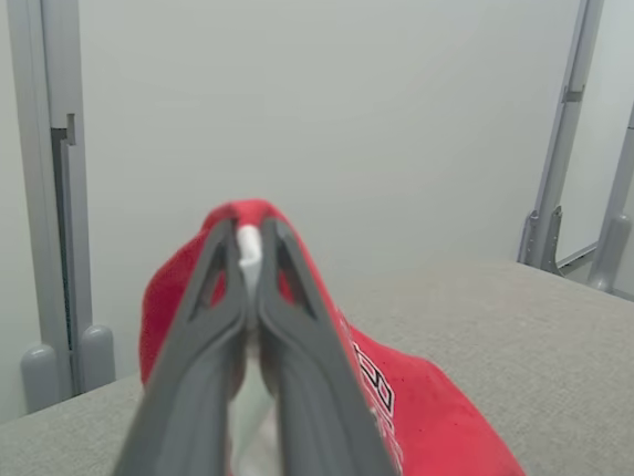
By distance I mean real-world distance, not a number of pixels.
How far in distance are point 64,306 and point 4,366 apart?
0.090 m

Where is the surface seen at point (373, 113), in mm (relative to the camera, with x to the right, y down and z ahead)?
(85, -190, 826)

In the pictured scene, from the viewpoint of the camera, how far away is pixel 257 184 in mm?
733

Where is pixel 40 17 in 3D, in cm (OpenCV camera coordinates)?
(-26.6, -21.3, 48.4)

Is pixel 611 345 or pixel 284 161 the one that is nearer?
pixel 611 345

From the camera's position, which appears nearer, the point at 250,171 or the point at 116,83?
the point at 116,83

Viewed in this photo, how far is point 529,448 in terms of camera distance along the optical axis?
338 millimetres

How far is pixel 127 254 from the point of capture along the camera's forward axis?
0.644 metres

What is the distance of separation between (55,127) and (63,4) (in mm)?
124

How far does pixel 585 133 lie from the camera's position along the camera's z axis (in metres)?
1.190

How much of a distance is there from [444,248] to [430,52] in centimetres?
38.2

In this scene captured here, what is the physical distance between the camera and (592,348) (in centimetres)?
45.5

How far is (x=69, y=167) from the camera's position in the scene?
1.829ft

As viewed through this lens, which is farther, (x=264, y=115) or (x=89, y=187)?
(x=264, y=115)

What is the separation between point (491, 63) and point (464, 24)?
111 mm

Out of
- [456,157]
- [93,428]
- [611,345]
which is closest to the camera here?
[93,428]

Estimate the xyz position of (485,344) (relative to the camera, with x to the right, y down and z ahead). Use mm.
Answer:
(130, 83, 442)

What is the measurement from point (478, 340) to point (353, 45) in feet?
1.552

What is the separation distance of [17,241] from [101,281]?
0.118 metres

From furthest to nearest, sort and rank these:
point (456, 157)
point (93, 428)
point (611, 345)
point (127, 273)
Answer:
point (456, 157) → point (127, 273) → point (611, 345) → point (93, 428)

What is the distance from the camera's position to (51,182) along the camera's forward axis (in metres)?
0.550

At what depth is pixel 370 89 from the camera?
804 mm

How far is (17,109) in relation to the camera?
49.5 centimetres
